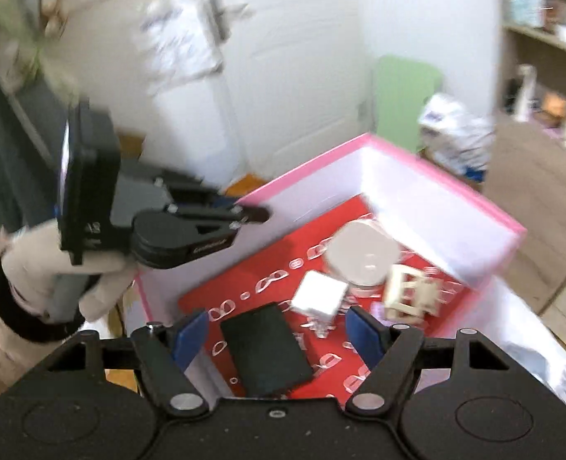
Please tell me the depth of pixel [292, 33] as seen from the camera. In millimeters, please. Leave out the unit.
1211

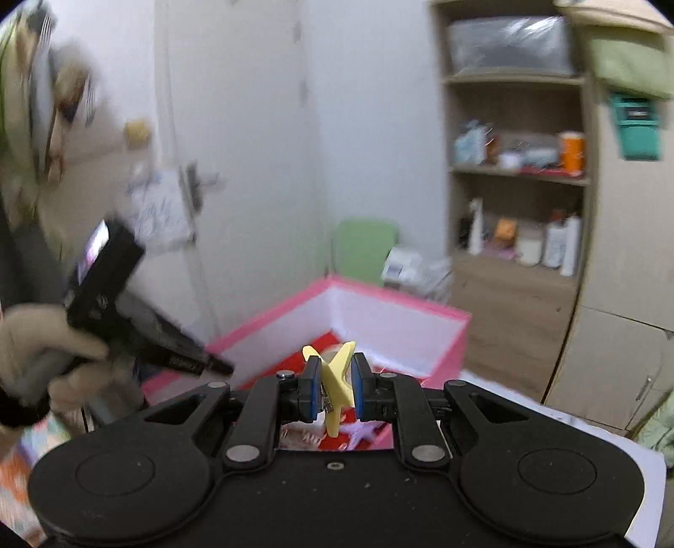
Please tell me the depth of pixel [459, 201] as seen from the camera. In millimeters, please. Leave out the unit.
1071

